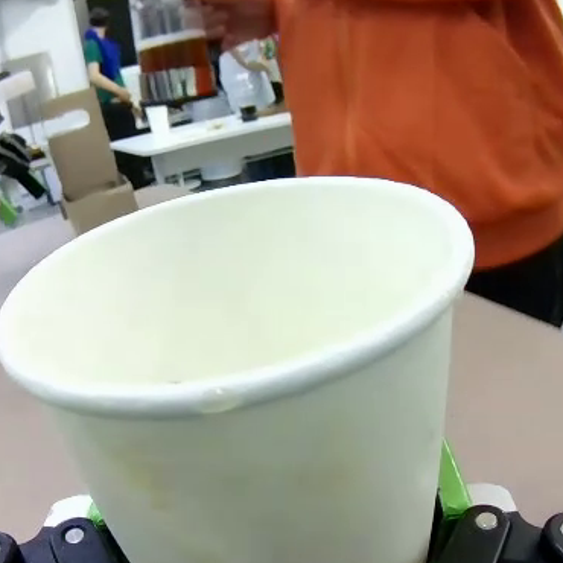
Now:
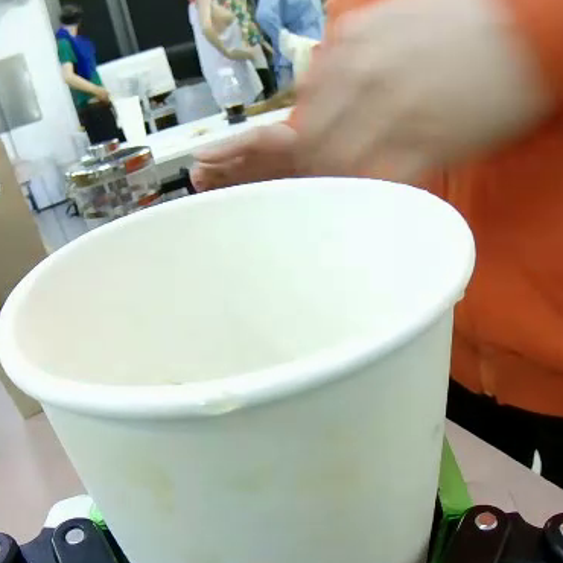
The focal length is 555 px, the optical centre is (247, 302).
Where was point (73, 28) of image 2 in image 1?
[102, 30]
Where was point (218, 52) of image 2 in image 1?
[236, 62]
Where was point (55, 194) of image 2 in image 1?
hidden
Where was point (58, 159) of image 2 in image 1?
hidden
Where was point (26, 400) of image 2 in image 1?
hidden
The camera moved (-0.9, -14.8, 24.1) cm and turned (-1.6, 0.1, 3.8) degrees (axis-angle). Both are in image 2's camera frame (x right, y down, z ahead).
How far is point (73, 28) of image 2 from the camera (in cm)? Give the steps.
Same point in image 1: (102, 30)
Lens distortion: too large to triangulate
Depth ≈ 374.5 cm
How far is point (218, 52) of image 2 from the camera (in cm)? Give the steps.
Same point in image 1: (236, 62)
Lens distortion: too large to triangulate
Depth ≈ 275.6 cm
